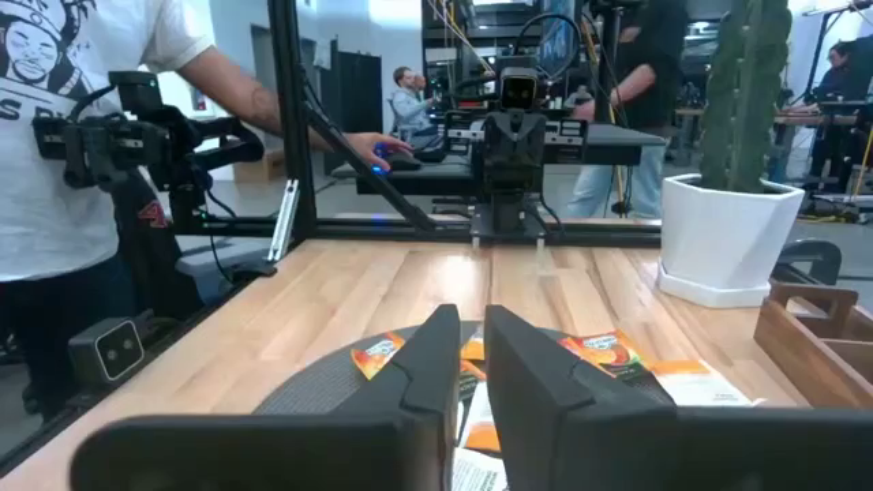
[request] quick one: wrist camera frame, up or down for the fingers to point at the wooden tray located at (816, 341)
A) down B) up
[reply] A)
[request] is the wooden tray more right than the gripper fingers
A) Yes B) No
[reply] A)
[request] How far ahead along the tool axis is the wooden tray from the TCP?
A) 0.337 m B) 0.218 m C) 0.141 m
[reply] B)
